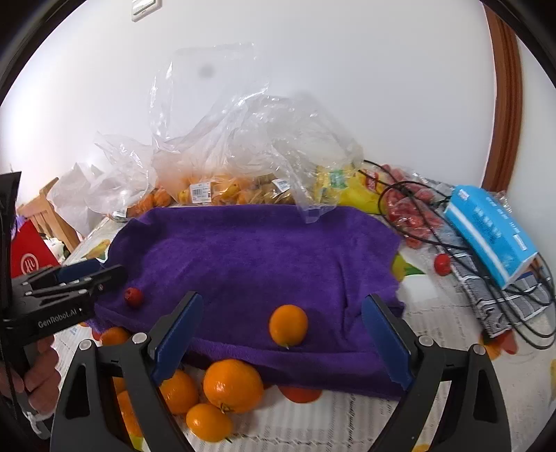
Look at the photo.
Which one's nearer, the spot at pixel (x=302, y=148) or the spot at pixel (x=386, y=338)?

spot at pixel (x=386, y=338)

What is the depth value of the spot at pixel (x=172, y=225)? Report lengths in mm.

318

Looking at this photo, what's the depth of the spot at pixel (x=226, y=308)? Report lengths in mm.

204

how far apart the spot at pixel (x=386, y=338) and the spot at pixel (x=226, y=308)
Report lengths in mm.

165

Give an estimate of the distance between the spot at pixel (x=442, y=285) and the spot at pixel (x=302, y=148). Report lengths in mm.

267

